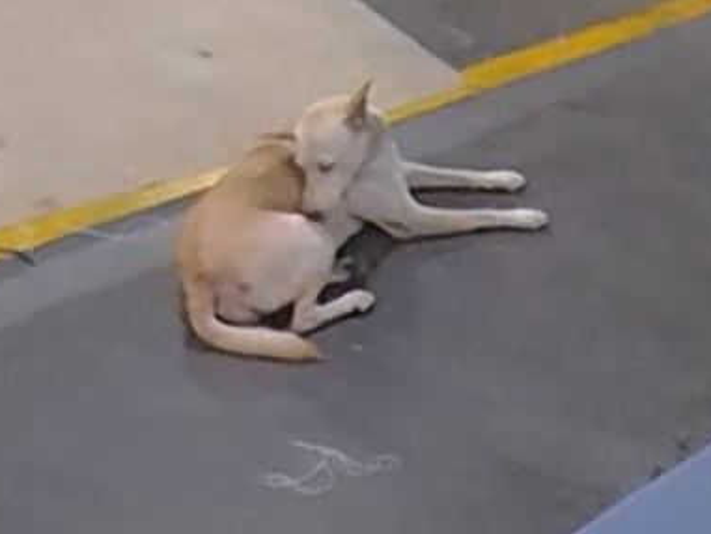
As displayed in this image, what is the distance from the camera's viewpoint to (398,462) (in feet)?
6.50

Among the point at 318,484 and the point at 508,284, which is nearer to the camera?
the point at 318,484

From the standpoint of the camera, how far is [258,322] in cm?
225.5

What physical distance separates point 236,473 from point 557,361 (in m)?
0.63

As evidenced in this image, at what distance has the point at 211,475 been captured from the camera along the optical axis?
79.13 inches

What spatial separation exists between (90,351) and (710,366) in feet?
3.69

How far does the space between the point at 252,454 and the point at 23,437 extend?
381mm

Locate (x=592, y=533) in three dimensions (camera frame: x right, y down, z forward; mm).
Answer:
(175, 196, 885)

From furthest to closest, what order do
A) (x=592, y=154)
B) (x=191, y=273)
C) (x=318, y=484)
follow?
(x=592, y=154) → (x=191, y=273) → (x=318, y=484)

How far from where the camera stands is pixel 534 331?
90.27 inches

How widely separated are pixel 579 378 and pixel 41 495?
3.097 ft

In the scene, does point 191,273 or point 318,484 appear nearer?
point 318,484

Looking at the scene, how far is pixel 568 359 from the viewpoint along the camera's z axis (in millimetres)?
2234

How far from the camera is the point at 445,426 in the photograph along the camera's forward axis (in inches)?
82.30

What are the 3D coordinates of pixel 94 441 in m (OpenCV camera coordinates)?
(-0.431, 0.291, 2.065)

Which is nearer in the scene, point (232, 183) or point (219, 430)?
point (219, 430)

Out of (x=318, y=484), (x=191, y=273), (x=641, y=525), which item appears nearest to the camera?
(x=641, y=525)

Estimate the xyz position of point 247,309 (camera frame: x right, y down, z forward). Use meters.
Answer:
(-0.193, 0.076, 2.225)

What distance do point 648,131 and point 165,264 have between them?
112.9 cm

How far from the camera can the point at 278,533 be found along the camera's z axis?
1.95 meters

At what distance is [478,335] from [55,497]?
0.80m

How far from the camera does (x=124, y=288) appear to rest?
91.81 inches

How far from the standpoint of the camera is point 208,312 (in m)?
2.23
